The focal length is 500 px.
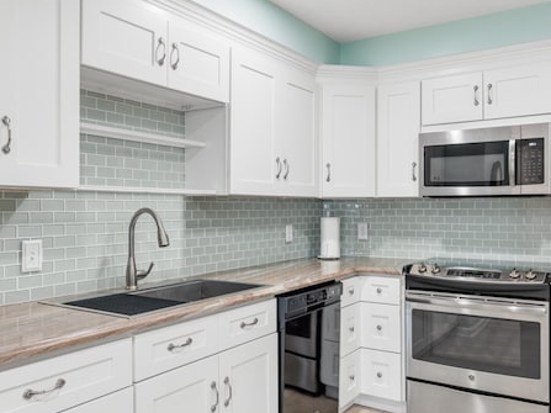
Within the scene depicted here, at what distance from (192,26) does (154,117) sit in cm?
50

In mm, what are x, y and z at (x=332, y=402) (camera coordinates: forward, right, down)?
(2847, 325, 1122)

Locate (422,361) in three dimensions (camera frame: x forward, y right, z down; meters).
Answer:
(2.97, 0.88, 0.93)

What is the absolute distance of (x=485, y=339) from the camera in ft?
9.09

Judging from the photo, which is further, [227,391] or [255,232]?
[255,232]

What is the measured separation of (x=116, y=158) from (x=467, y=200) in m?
2.33

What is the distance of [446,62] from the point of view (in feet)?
10.5

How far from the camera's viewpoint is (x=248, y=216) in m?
3.24

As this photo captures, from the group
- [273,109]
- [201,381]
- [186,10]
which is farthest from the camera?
[273,109]

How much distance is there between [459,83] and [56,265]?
8.34 feet

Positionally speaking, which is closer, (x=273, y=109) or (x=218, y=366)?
(x=218, y=366)

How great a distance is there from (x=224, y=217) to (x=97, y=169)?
92 centimetres

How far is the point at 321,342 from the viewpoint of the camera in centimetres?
273

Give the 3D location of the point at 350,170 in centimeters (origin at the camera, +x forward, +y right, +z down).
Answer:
(345, 52, -25)

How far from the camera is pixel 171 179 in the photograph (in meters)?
2.71

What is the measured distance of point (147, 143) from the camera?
8.42 ft

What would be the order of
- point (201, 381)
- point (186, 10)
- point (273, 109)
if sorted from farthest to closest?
point (273, 109) > point (186, 10) > point (201, 381)

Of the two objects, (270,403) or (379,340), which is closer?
(270,403)

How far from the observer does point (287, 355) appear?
2.47 meters

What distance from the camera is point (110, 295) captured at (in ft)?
7.28

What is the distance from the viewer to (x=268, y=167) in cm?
292

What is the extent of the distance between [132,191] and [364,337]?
1778 millimetres

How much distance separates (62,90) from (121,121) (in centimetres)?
58
